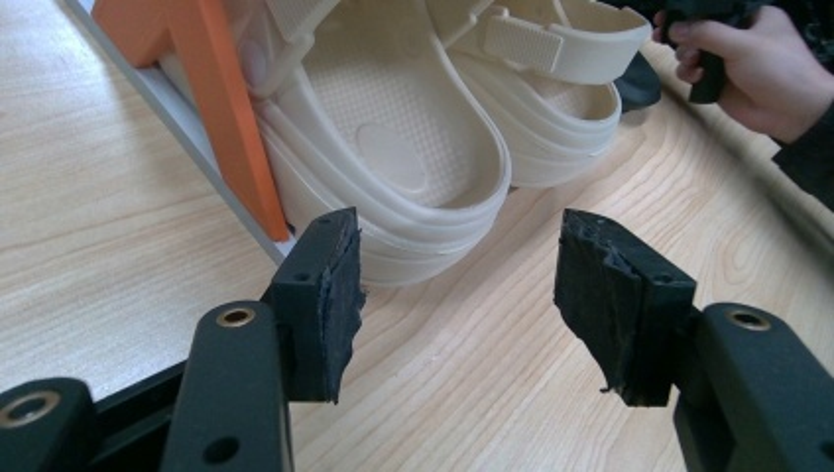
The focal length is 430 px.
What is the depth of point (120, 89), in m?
0.200
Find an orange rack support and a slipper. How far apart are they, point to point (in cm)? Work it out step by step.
Orange rack support: at (152, 28), depth ≈ 16.0 cm
Slipper: at (384, 142), depth ≈ 18.5 cm
Gap across the image ≈ 9.4 cm
Depth gap = 18.5 − 16.0 = 2.5 cm
Total distance = √(gap across the image² + depth gap²) = √(9.4² + 2.5²) = 9.7 cm
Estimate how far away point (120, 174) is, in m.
0.180
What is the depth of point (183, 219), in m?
0.180
